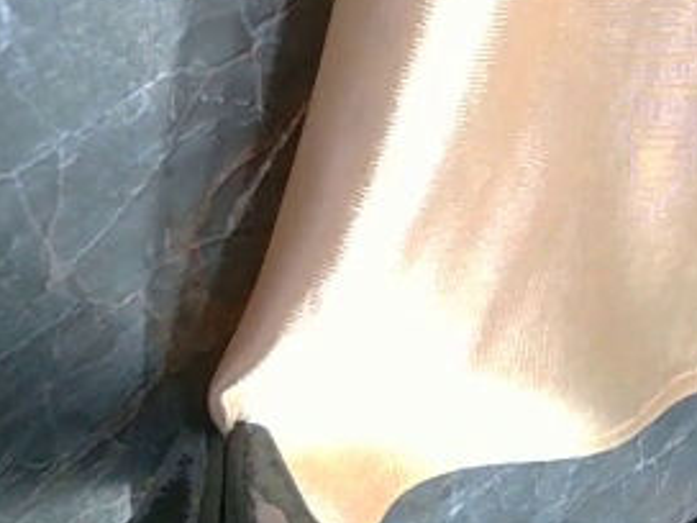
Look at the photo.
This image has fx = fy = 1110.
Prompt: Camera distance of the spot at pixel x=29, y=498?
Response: ~13 centimeters

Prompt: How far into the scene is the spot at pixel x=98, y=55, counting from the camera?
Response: ~11 centimeters

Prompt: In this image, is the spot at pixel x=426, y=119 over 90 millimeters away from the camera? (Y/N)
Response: Y

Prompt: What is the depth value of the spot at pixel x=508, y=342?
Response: ~19 centimeters

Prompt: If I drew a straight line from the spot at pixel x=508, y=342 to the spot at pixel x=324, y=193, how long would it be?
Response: ~6 centimeters

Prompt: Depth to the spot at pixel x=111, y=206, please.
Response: ~12 centimeters

